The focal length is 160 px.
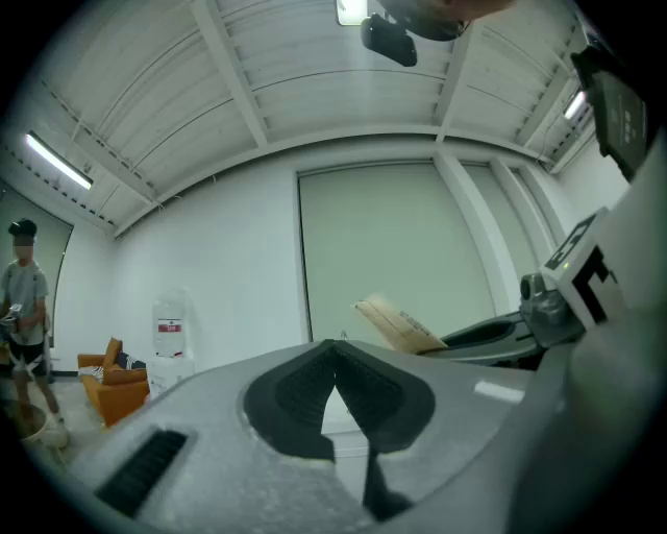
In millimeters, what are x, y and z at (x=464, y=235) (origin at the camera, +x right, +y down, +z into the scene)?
(1289, -299, 1280)

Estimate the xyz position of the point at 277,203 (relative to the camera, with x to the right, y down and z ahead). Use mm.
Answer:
(-502, -553, 1314)

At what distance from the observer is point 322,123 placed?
130.7 centimetres

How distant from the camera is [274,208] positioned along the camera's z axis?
1.302 meters

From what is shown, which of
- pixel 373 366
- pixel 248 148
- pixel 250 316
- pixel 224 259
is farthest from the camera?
pixel 248 148

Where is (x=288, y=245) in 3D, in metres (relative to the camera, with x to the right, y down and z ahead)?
(-0.348, -0.152, 1.171)

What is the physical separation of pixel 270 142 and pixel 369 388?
1.944m

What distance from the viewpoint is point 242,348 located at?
953mm

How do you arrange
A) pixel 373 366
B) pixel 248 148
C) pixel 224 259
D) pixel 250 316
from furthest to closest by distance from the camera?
pixel 248 148, pixel 224 259, pixel 250 316, pixel 373 366

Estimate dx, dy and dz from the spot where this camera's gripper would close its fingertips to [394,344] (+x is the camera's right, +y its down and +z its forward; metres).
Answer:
(0.050, 0.023, 0.027)

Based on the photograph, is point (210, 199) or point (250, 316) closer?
point (250, 316)

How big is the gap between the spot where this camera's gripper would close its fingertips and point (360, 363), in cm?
4.0

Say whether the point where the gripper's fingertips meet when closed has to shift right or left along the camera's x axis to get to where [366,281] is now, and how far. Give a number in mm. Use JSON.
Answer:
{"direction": "right", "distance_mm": 250}

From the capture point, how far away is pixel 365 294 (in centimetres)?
119.6

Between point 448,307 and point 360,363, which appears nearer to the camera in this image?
point 360,363

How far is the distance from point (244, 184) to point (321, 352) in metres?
1.919

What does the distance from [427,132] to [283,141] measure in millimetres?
1578

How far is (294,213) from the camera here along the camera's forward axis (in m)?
1.308

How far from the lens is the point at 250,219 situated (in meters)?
1.290

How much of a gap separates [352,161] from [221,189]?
5.025 feet

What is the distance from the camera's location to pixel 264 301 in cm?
104.8

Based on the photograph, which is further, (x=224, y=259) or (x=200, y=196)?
(x=200, y=196)

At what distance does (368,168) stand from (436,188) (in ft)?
2.595

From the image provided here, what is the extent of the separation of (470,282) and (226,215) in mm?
2382

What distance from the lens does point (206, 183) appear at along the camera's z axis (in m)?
1.582

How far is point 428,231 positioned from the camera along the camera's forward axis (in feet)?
4.326

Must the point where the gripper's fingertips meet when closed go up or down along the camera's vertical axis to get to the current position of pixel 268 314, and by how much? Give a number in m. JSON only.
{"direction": "down", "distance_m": 0.287}
